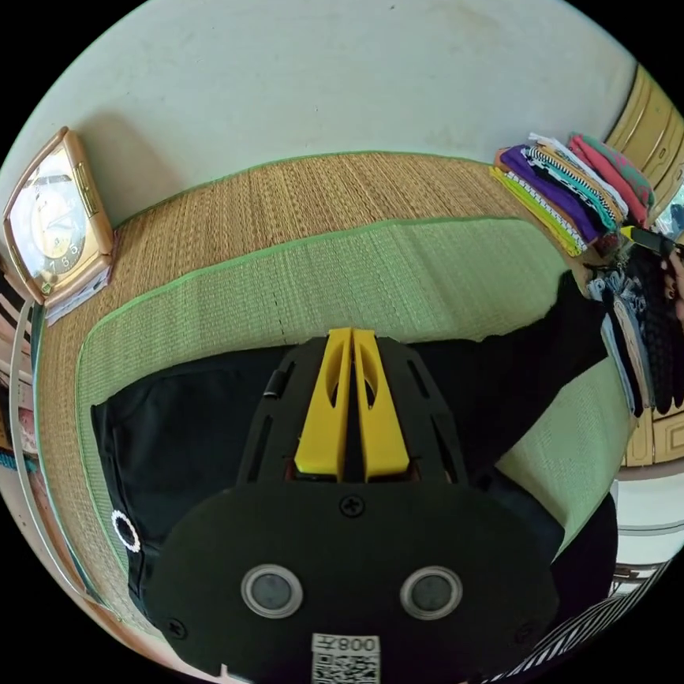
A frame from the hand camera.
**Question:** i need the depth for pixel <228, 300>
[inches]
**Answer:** 11.1 in.

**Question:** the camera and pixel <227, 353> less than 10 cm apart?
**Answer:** No.

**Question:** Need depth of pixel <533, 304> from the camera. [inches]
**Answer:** 12.0 in.

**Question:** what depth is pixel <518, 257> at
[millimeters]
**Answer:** 341 mm.

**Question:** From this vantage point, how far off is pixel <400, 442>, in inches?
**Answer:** 2.7 in.

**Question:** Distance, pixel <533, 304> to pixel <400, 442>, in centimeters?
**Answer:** 41.8 cm.

